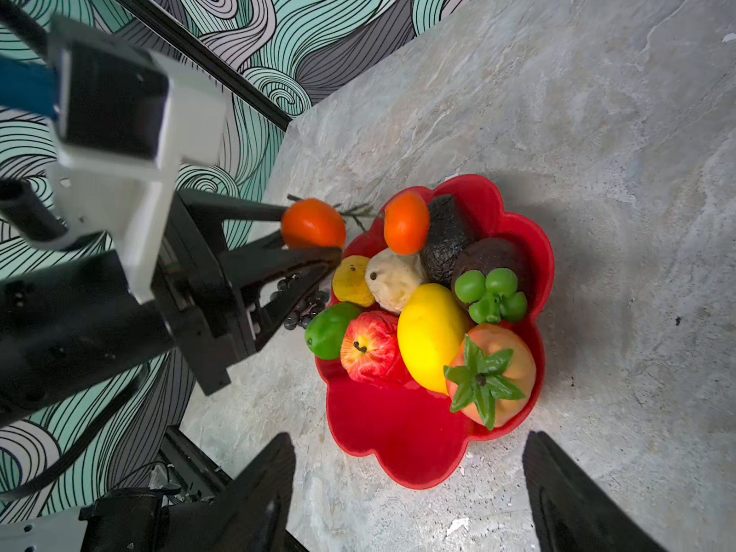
What's the camera's distance to point x=453, y=131?
Answer: 39.8 centimetres
What's the distance from my viewpoint to point x=283, y=430?
Answer: 43.1 centimetres
Point x=515, y=298: how much farther than point x=519, y=421?
Answer: 2.8 centimetres
Measure the straight-line distance from point x=453, y=131 to point x=49, y=453.
Answer: 81.9 centimetres
Any idea how far point x=549, y=512 is from point x=519, y=421?
Answer: 12.0 centimetres
Q: distance between point x=694, y=100 and point x=515, y=298?
Answer: 21.1 centimetres
Does point x=549, y=512 lie farther from the camera than point x=694, y=100? Yes or no?
Answer: no
